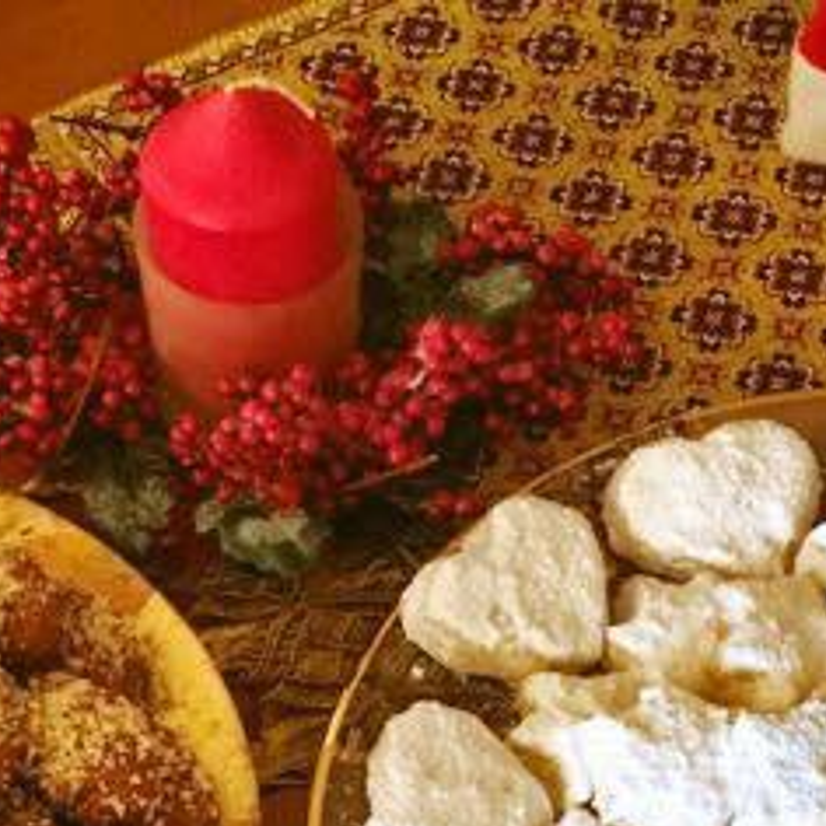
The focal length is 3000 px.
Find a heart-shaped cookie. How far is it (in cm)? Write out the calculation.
Pixel: (715, 502)
Endpoints: (607, 523), (817, 481)
Apparent span = √((817 − 607)² + (523 − 481)²) = 214 px
Physical span ≈ 6.2 cm
Depth = focal length × physical span ÷ apparent span = 3000 × 6.2 ÷ 214 = 86.9 cm
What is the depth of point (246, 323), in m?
0.896
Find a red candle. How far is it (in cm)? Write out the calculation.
Pixel: (246, 243)
Endpoints: (218, 404), (243, 89)
Apparent span = √((243 − 218)² + (404 − 89)²) = 316 px
Physical span ≈ 9.3 cm
Depth = focal length × physical span ÷ apparent span = 3000 × 9.3 ÷ 316 = 88.3 cm
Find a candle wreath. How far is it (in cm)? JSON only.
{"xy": [295, 428], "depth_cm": 88.9}
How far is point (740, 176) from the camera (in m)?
1.041
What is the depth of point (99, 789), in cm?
81.8
